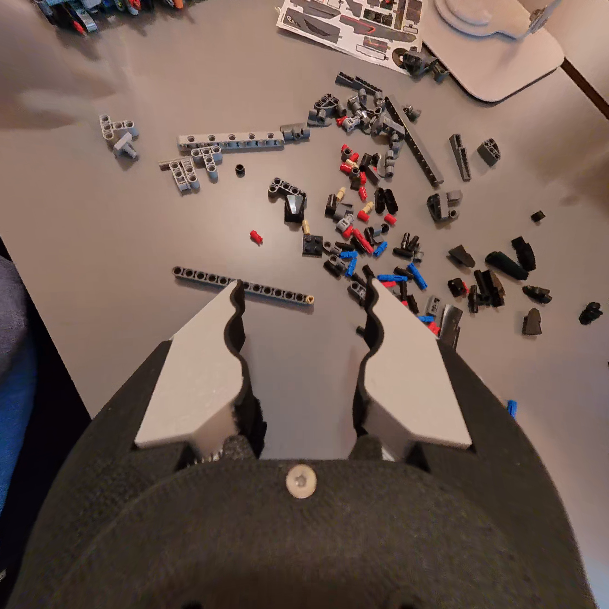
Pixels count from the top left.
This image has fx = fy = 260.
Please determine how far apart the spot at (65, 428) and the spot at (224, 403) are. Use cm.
approx. 28.8 centimetres

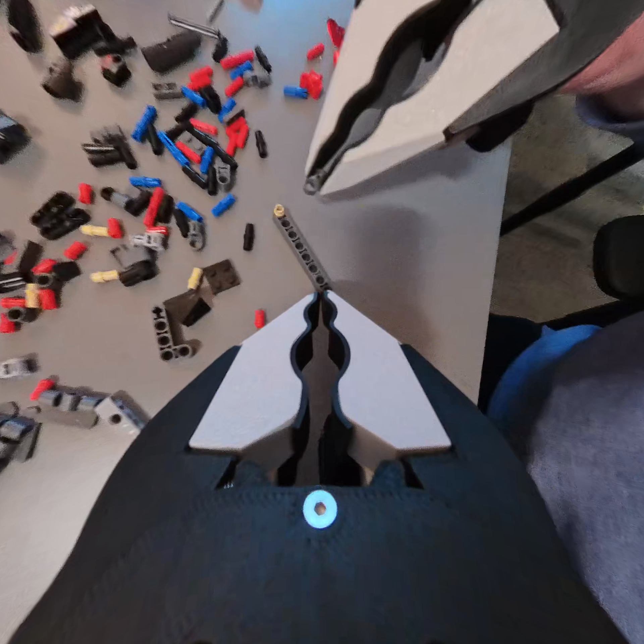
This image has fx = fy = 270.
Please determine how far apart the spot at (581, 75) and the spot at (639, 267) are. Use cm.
approx. 18.4 centimetres

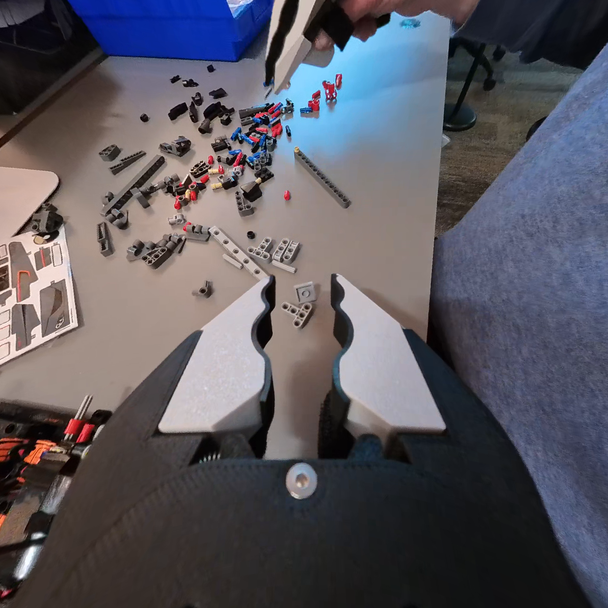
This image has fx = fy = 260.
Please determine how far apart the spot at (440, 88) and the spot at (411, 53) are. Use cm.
approx. 10.5 centimetres

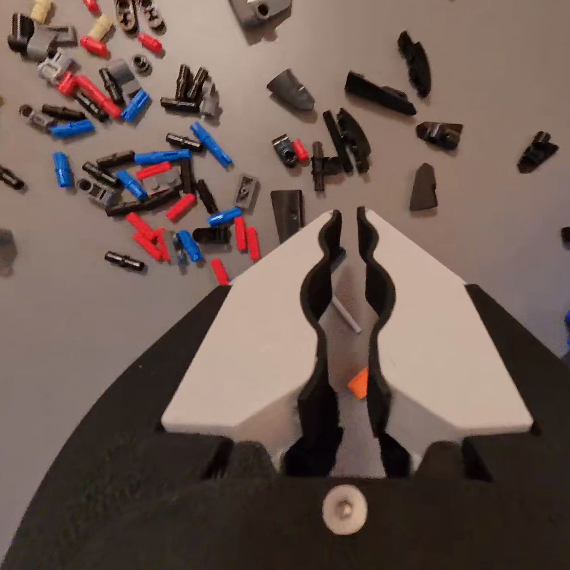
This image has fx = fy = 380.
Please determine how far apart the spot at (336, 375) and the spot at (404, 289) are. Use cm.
approx. 11.0 centimetres

